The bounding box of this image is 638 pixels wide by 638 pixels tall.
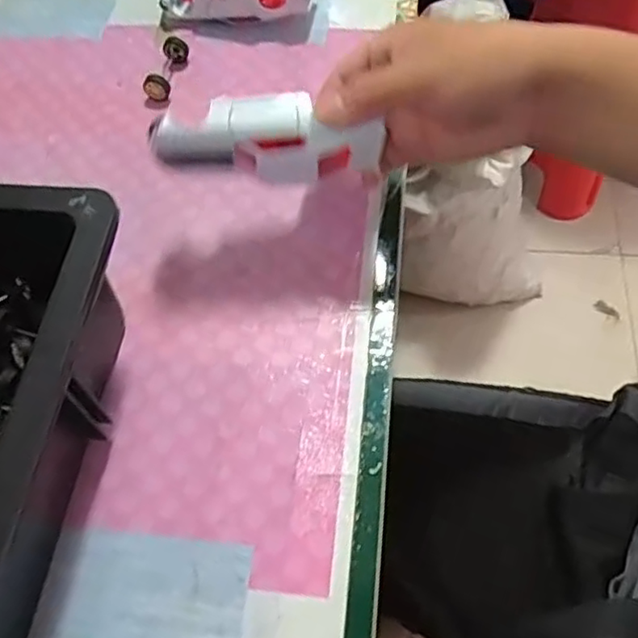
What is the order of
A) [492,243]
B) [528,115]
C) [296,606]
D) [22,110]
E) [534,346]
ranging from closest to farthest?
[296,606] < [528,115] < [22,110] < [492,243] < [534,346]

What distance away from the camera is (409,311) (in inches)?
45.27

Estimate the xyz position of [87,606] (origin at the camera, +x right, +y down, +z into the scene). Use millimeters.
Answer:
(-114, 142, 305)

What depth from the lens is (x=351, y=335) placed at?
0.372 meters

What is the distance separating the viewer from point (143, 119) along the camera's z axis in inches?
18.34

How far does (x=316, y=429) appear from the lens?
34.6cm

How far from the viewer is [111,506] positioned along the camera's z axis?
32.7 centimetres

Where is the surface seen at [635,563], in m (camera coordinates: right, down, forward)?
(0.197, 0.152, 0.386)

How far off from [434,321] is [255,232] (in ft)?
2.566

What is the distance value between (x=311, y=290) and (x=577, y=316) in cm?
92.7

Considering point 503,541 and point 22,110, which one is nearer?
point 503,541

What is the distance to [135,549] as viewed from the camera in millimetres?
317

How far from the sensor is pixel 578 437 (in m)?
0.441

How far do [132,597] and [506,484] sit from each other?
270 mm

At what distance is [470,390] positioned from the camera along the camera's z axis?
1.717 ft

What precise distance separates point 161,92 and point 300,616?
1.231 ft

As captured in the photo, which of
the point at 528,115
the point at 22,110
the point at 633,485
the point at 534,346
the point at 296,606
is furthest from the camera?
the point at 534,346

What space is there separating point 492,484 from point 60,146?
40.5 cm

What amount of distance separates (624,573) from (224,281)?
30.9cm

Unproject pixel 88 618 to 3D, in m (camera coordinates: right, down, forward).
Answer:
(-0.112, 0.146, 0.303)

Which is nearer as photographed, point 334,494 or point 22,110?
point 334,494

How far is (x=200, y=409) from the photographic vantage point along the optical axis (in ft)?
1.154

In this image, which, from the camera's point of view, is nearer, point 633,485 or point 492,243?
point 633,485
